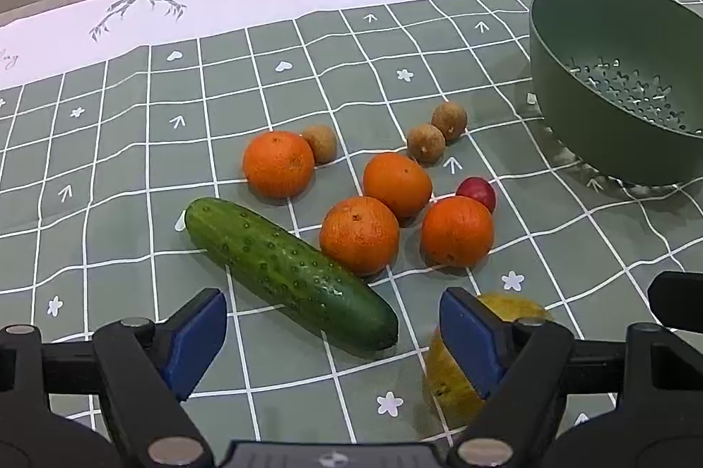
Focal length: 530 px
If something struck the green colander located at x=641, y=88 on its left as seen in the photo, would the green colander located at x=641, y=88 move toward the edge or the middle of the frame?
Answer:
The edge.
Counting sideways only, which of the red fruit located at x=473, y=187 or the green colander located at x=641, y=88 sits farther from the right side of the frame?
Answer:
The red fruit.
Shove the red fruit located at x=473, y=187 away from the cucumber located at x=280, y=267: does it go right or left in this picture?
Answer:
Right.
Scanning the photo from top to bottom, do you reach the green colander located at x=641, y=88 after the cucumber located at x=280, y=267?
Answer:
No.
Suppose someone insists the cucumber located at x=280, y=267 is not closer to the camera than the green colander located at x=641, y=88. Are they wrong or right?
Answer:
Wrong.
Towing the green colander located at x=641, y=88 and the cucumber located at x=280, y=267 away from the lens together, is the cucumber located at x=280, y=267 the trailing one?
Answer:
Yes.
